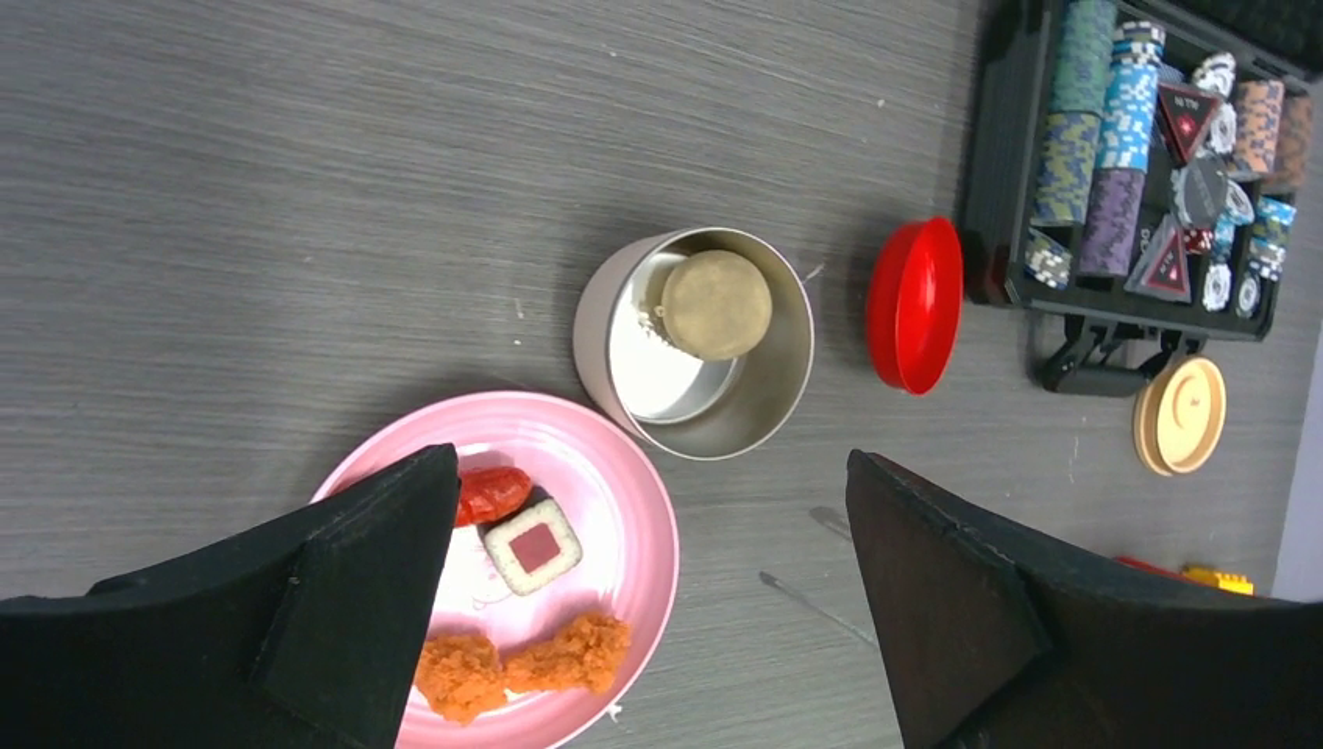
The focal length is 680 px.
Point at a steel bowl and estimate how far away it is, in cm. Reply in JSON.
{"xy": [704, 409], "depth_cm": 39.8}
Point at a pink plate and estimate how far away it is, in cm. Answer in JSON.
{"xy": [526, 429], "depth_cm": 34.7}
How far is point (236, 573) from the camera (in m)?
0.077
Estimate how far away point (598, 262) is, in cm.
36.8
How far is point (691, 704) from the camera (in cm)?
42.9
